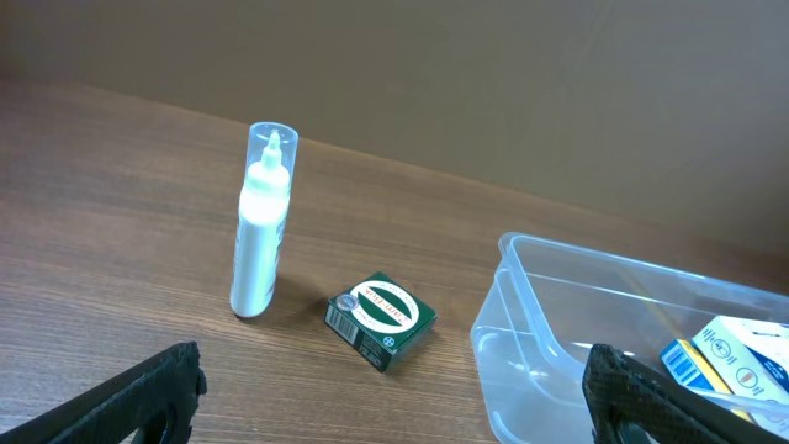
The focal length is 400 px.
Q: Along the gripper's forward direction, how far do the fingertips have left to the small green box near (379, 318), in inches? Digits only.
A: 6.5
Q: Relative to my gripper, is the small green box on the left or the right?
A: left
